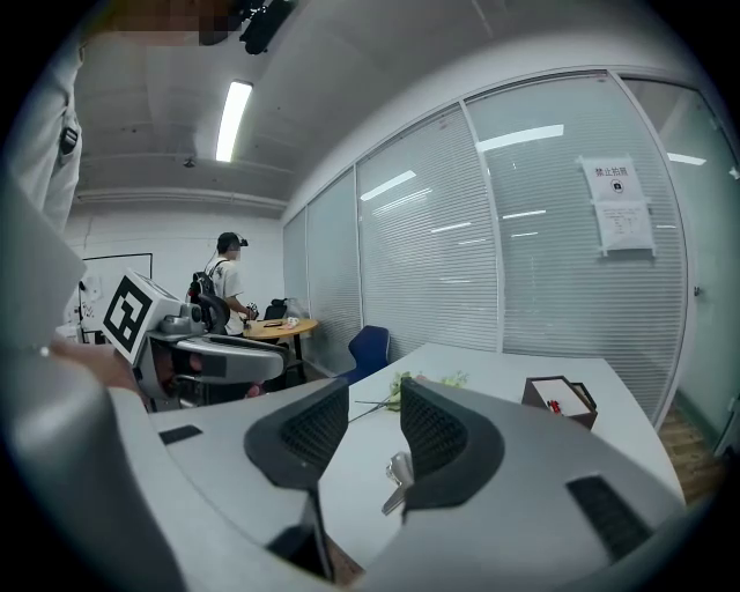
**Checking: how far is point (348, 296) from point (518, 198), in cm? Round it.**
Somewhere around 151 cm.

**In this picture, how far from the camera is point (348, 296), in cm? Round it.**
170 cm, roughly.

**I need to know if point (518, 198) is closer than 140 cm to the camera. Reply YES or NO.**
YES

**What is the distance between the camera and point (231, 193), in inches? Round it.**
Its depth is about 87 in.

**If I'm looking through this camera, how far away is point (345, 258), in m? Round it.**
The camera is 1.70 m from point (345, 258).

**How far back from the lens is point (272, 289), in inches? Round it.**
About 120 in from the camera.

